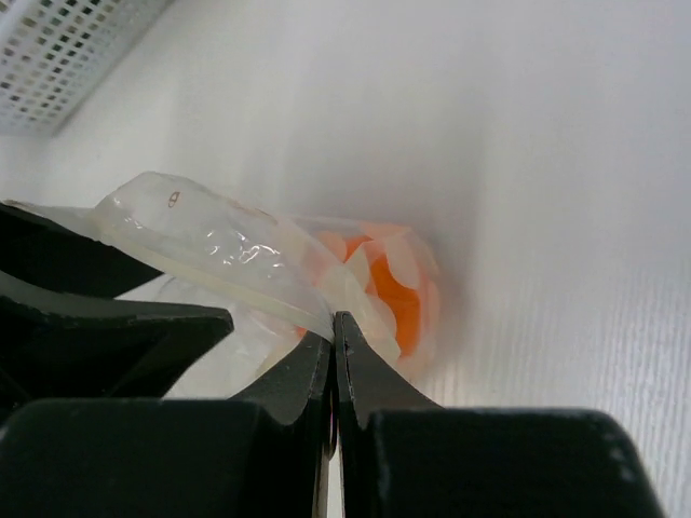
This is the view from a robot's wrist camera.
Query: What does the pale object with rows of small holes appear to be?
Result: A perforated plastic basket
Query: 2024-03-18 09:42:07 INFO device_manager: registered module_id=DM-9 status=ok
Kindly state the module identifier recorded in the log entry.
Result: The module identifier recorded in the log entry is DM-9.
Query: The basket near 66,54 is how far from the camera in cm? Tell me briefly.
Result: The camera depth at the basket near 66,54 is 35.9 cm.
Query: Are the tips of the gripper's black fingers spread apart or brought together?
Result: Brought together
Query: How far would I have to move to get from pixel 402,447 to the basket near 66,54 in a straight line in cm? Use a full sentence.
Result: The distance of pixel 402,447 from the basket near 66,54 is about 45.2 cm.
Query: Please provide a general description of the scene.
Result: A black gripper pinches a translucent plastic bag above a plain white surface. Something orange is visible in the bag, and part of a white perforated basket appears in the upper left corner.
